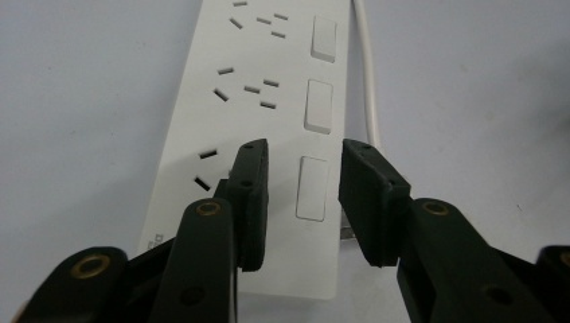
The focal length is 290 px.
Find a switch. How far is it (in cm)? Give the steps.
Location: (311, 194)
Endpoints: (310, 219), (314, 158)
Span in pixels = √((314 − 310)² + (219 − 158)²) = 61 px
Real span ≈ 2.9 cm
Depth = focal length × real span ÷ span in pixels = 290 × 2.9 ÷ 61 = 13.8 cm
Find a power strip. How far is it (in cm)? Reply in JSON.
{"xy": [264, 84], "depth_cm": 14.8}
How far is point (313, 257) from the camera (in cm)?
12.9
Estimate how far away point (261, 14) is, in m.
0.160
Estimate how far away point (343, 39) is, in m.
0.168
